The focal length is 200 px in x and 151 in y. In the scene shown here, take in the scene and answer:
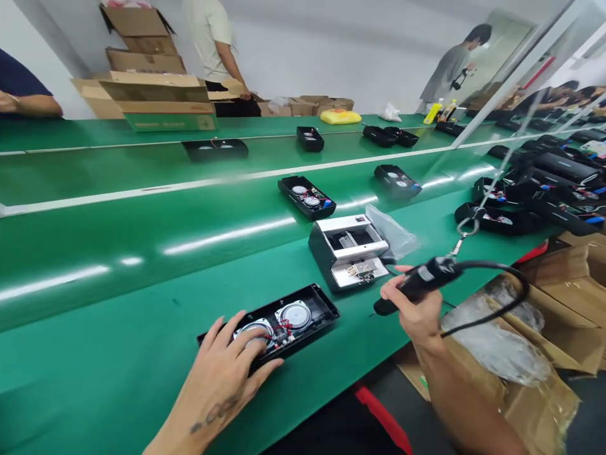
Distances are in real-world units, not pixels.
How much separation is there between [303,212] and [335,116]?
3.699 feet

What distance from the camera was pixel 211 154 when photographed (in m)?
0.855

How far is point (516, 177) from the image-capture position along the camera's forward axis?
85.0cm

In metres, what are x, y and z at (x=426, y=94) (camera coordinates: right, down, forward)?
(1.593, -2.276, 2.379)

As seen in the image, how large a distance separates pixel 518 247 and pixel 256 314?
2.852ft

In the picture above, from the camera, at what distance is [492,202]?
0.700m

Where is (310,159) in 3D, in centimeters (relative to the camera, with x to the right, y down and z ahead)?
(4.0, -47.3, 104.3)

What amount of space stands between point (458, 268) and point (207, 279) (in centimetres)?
48.1

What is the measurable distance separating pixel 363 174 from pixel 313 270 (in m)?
0.608

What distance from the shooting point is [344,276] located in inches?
16.09

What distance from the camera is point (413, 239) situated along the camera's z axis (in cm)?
37.9

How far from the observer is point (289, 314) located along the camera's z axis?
38.3 cm

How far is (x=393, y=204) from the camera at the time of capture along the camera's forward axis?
2.620 feet

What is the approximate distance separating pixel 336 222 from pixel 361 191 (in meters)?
0.471

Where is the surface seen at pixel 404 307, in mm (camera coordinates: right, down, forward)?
(139, 145, 257)

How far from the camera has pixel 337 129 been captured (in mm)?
1247

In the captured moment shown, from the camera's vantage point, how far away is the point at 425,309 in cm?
25.8
